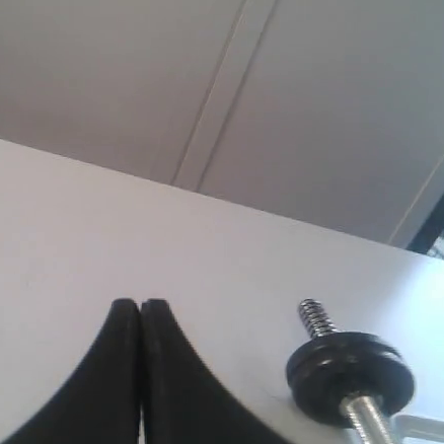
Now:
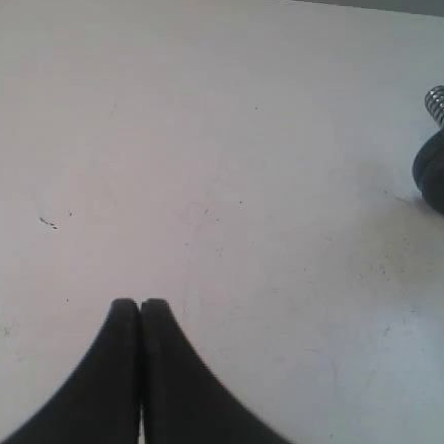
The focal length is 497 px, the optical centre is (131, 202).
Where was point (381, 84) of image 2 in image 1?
[269, 281]
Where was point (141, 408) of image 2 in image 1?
on the gripper
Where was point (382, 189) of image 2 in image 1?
[261, 385]
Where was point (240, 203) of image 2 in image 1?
hidden
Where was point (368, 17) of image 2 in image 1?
[264, 217]
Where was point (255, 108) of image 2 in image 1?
[162, 291]
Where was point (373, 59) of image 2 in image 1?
[264, 256]
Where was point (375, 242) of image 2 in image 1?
hidden
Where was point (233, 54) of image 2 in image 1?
[149, 235]
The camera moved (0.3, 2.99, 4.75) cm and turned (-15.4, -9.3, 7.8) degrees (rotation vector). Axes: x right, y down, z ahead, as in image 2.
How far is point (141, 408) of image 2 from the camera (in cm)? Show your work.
Same point in image 1: it moves with the camera, so can't triangulate
Depth ≈ 9.7 cm
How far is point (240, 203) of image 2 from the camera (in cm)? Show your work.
Same point in image 1: hidden, so can't triangulate
Depth ≈ 35.6 cm
